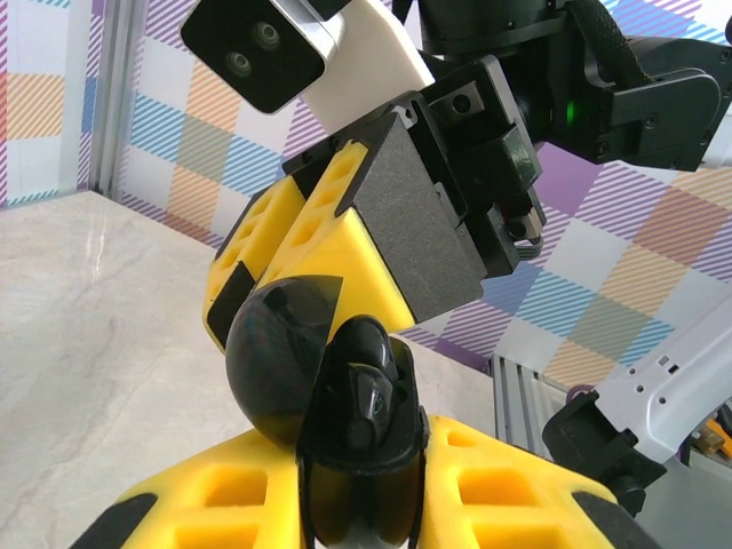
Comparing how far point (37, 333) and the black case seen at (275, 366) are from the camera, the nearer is the black case seen at (275, 366).
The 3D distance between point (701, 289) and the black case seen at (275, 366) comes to 29.9 inches.
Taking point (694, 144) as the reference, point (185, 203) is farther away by 22.2 inches.
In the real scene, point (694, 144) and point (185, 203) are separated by 29.0 inches, point to point.
